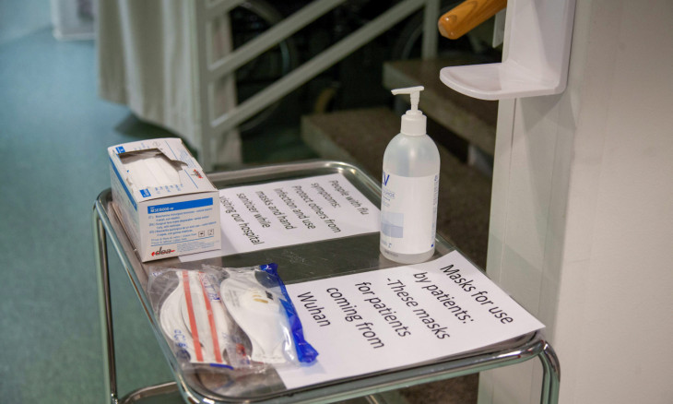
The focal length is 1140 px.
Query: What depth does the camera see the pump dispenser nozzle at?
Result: Approx. 1.41m.
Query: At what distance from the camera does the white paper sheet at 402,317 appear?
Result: Approx. 1.36m.
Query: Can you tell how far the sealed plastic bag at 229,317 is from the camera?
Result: Approx. 1.32m.
